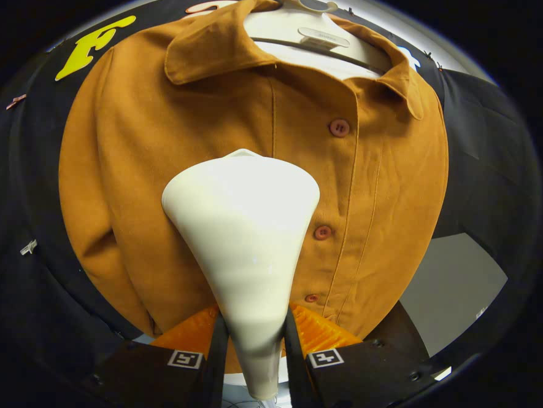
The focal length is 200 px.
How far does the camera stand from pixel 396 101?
0.127 metres

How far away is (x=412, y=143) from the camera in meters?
0.160

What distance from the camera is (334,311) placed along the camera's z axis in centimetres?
22.2

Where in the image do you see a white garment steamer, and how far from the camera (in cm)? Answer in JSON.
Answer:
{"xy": [243, 235], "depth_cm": 10.6}

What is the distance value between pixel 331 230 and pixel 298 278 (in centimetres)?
6.6

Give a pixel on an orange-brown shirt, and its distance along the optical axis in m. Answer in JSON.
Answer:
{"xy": [142, 173], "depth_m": 0.112}

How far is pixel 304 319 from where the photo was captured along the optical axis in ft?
0.344

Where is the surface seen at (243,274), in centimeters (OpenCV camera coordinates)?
(-1.5, 4.4, 10.4)

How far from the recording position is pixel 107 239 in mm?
121

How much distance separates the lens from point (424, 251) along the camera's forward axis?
207 mm

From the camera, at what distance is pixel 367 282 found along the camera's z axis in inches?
8.42

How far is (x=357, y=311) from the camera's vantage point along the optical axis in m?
0.232

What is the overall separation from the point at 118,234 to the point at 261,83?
162 millimetres

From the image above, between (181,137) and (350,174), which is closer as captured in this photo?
(181,137)

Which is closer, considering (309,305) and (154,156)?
(154,156)

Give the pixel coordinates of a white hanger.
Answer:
(316, 35)

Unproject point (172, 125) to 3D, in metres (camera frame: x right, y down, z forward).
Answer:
(-0.062, -0.060, 0.109)

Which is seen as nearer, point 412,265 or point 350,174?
point 350,174

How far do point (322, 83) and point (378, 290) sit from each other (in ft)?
0.904

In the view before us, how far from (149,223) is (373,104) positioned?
0.205 metres
